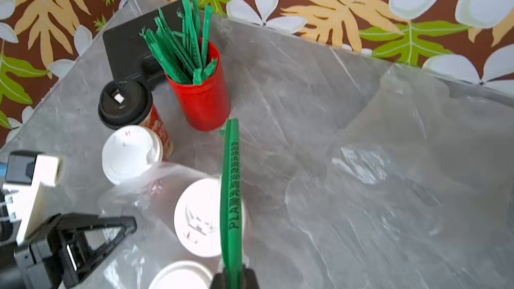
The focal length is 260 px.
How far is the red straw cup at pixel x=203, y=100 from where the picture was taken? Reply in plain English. It's roughly 47.6 cm from the lens.
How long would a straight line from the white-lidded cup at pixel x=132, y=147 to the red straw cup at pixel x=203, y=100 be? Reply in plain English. Just about 16.2 cm.
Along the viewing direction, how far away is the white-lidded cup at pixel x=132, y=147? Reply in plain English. 37.1 cm from the camera.
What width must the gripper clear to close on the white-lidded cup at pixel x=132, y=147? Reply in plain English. 8.7 cm
